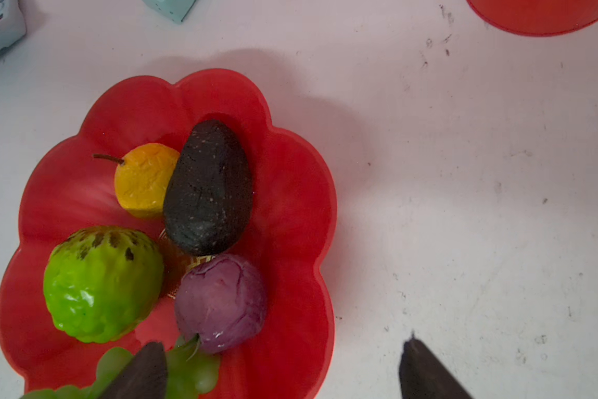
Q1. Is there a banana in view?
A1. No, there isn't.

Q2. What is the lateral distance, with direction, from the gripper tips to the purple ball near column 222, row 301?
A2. 3.4 cm to the left

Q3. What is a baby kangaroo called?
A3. A joey

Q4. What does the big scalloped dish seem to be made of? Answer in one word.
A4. Plastic

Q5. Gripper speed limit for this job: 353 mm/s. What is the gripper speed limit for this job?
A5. 353 mm/s

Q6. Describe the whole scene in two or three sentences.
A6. A red, flower-shaped dish holding several fake-looking fruits sits on a scuffed white surface. The fruits include a dark avocado shape, a small yellow one with a stem, a bumpy green one, a round purple one and some green grapes. Parts of other objects show along the top edge, and two dark gripper fingers reach in from the bottom.

